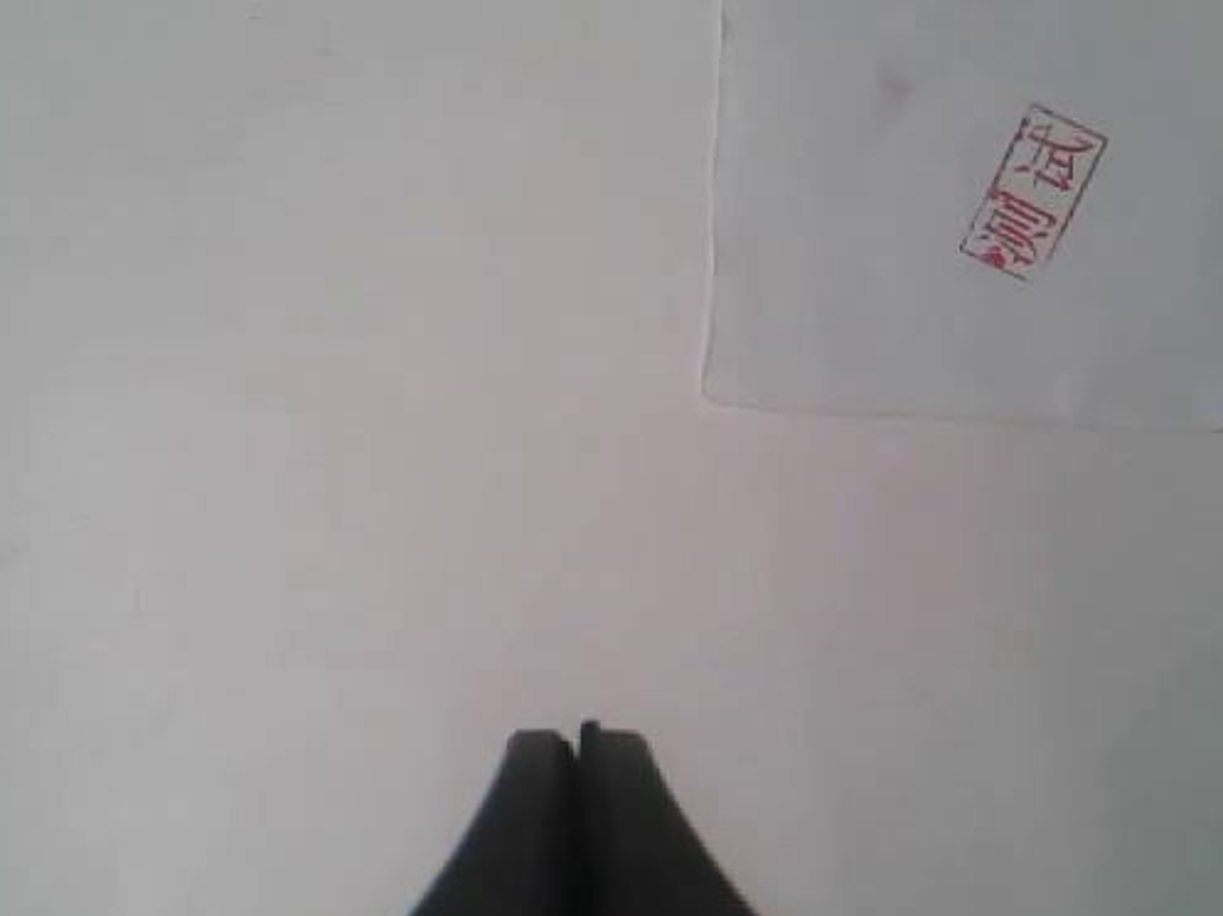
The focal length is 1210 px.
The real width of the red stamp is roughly 0.8 in.
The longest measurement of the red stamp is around 1.5 in.
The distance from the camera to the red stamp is 11.1 in.
